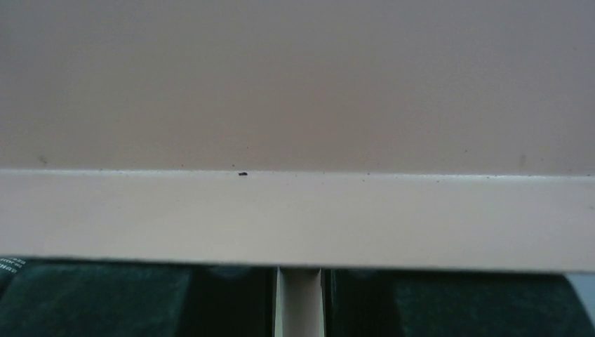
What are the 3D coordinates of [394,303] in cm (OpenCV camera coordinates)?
(1.1, 1.6, 3.7)

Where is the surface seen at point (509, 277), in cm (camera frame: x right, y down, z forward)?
(2.2, 1.1, 3.3)

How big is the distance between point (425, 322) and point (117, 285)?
0.106ft

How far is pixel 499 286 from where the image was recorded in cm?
3.2

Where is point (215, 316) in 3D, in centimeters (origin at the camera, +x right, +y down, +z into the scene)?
(-1.4, 2.2, 4.7)

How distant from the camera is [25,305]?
1.22 inches

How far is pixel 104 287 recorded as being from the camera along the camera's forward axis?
3.2cm

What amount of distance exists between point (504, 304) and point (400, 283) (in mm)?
10

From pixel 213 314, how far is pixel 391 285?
0.088ft

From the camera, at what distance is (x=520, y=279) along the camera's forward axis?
0.033m

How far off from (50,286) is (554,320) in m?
0.052

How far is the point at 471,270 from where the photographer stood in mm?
34

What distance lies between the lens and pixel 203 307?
0.134 feet

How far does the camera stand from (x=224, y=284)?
4.4 cm

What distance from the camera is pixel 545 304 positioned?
31mm

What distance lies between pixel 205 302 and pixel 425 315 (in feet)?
0.094

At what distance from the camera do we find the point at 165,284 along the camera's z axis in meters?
0.032
